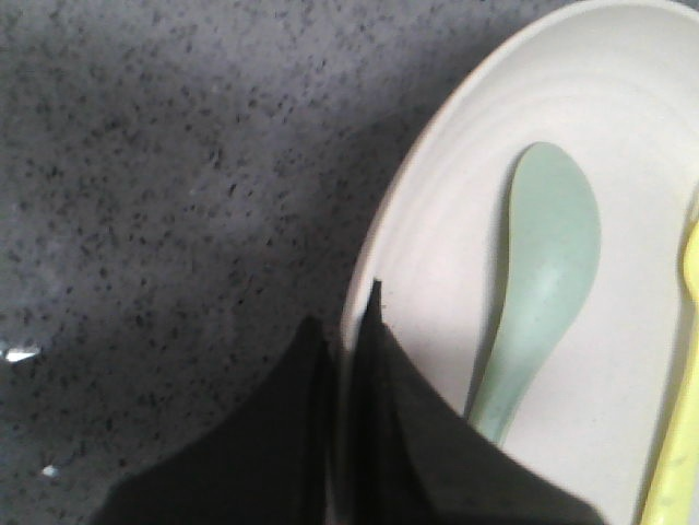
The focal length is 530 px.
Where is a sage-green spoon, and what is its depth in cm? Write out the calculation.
Position in the image: (554, 216)
Opposite edges: (523, 395), (567, 155)
Apparent size = sqrt((567 - 523)^2 + (395 - 155)^2) = 244 px
Physical size ≈ 8.3 cm
Depth = focal length * physical size / apparent size = 530 * 8.3 / 244 = 18.0 cm
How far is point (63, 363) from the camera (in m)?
0.145
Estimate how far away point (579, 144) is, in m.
0.190
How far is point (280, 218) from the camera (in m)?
0.168
